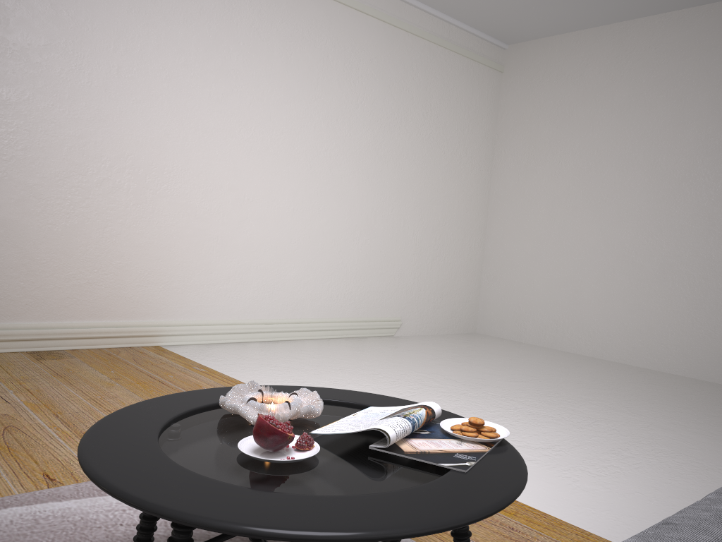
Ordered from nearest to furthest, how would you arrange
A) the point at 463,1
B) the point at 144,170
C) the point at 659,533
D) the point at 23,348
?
the point at 659,533 → the point at 23,348 → the point at 144,170 → the point at 463,1

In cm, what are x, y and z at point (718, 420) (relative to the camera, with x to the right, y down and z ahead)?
(206, 92, 388)

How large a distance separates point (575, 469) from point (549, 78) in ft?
15.9

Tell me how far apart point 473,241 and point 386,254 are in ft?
4.33

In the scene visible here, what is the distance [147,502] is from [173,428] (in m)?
0.41

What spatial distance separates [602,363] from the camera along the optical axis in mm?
5725

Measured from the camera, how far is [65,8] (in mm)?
3922

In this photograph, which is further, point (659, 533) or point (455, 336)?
point (455, 336)

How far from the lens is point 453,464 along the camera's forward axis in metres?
1.28

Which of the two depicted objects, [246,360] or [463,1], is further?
[463,1]

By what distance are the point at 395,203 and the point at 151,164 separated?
239cm

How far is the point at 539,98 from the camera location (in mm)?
6583

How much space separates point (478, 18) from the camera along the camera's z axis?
6210 millimetres

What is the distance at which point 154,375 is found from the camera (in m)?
3.63

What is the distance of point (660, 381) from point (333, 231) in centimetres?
300

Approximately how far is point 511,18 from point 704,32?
1741 mm

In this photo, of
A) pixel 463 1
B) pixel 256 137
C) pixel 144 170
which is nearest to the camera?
pixel 144 170

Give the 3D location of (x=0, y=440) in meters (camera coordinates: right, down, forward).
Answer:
(-1.47, 0.65, 2.39)

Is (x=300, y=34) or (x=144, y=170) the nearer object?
(x=144, y=170)

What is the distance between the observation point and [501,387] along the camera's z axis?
424cm

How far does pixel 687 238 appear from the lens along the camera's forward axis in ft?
17.8

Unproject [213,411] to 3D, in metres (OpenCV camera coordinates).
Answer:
(-0.43, 0.34, 1.54)

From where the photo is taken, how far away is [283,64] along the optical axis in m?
5.03
